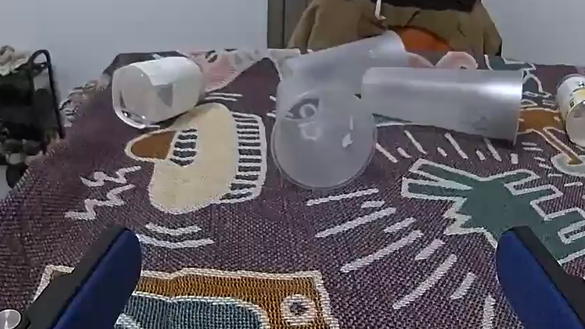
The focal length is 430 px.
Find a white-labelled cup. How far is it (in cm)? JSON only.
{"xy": [156, 89], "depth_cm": 42.2}
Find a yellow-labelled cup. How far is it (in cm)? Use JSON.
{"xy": [582, 108], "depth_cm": 43.5}
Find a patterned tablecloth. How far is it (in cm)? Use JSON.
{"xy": [381, 246], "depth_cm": 28.9}
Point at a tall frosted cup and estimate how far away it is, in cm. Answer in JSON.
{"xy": [444, 101], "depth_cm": 46.1}
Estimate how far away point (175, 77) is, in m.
0.449
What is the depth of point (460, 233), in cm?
30.5
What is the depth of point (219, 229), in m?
0.299
